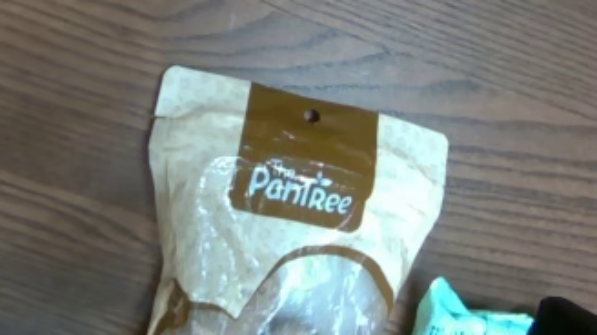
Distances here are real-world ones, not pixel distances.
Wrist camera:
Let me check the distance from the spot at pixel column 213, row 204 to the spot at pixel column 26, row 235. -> Approximately 9.9 cm.
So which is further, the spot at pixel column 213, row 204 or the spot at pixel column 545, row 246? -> The spot at pixel column 545, row 246.
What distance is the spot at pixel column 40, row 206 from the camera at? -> Approximately 28.8 cm.
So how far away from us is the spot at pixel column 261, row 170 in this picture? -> Approximately 28.2 cm.
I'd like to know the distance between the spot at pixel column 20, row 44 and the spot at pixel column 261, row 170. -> Approximately 13.6 cm.
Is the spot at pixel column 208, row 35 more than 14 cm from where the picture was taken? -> Yes.
